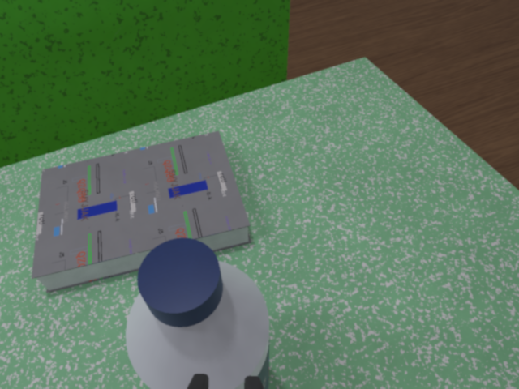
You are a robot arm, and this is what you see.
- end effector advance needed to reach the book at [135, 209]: 219 mm
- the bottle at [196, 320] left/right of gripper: left
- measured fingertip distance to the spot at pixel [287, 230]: 229 mm
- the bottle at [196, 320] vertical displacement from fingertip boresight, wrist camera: 3 mm up
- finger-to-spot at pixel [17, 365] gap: 236 mm
